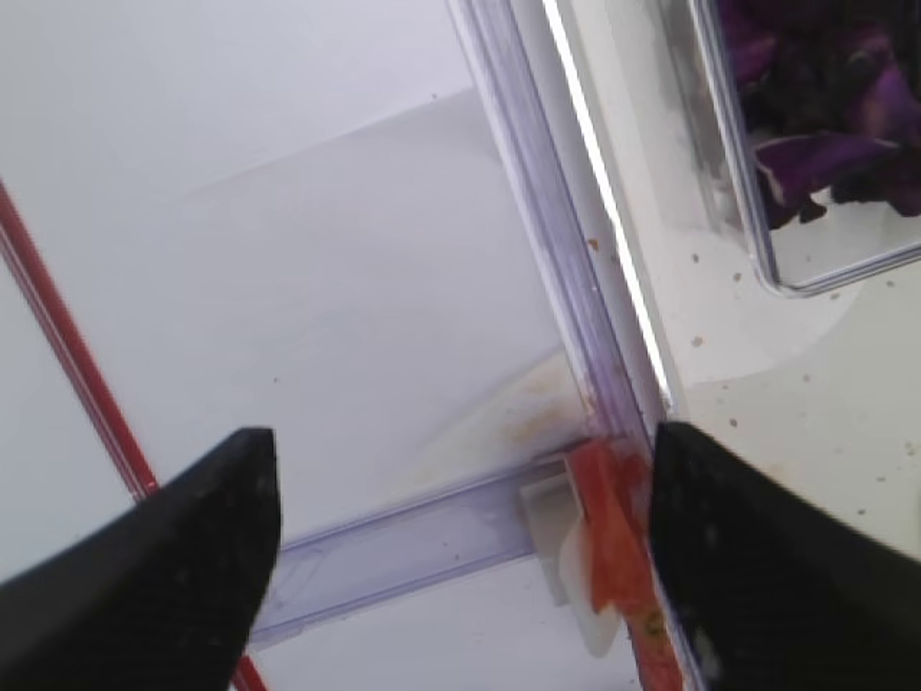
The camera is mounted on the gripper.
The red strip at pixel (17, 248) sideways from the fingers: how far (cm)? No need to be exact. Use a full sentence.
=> The off-center distance of the red strip at pixel (17, 248) from the gripper centerline is 14 centimeters to the left.
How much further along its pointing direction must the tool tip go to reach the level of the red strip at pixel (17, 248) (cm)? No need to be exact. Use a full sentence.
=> Looking down the gripper's axis, the fingertips are behind the red strip at pixel (17, 248) by 12 centimeters.
